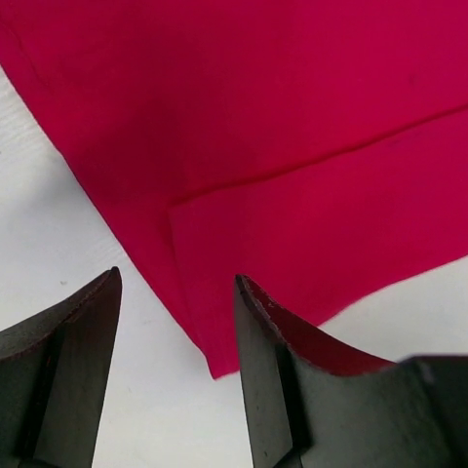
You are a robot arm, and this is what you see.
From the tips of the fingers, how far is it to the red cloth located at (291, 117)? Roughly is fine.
Around 0.12 meters, I'd say.
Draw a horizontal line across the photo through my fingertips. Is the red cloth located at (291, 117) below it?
No.
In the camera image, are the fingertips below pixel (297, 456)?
No.
